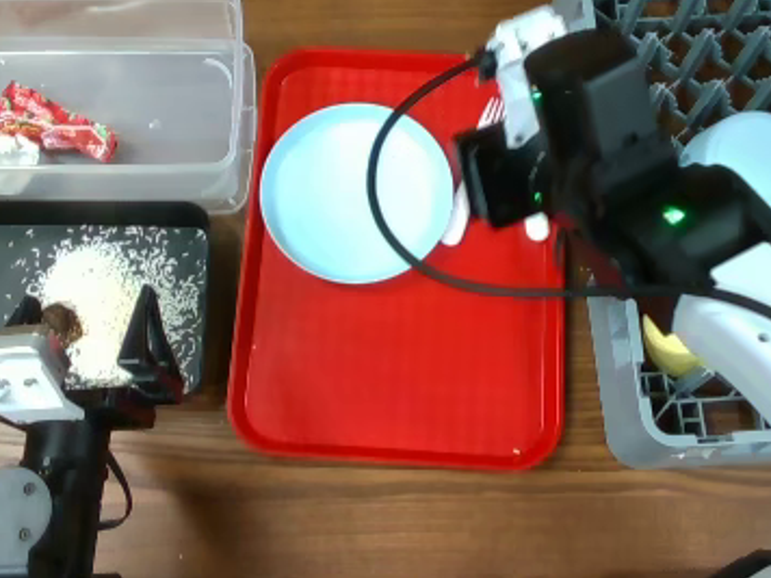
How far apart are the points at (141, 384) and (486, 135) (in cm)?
29.7
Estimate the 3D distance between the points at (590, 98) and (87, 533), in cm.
43.3
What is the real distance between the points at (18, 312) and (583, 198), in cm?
43.1
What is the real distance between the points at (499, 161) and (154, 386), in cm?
28.9
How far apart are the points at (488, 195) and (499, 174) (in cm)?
1.6
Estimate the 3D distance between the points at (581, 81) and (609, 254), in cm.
9.3
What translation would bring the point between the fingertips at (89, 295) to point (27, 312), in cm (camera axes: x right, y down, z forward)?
-4.8, 1.3, 0.0
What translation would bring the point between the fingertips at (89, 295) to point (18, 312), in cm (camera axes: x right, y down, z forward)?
-5.1, 1.3, -0.9
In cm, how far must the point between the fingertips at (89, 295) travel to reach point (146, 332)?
7.8
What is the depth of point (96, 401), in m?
0.68
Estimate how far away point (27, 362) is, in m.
0.76
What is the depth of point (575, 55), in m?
0.55
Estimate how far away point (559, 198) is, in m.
0.60
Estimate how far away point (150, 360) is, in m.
0.69
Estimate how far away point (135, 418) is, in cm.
70.7
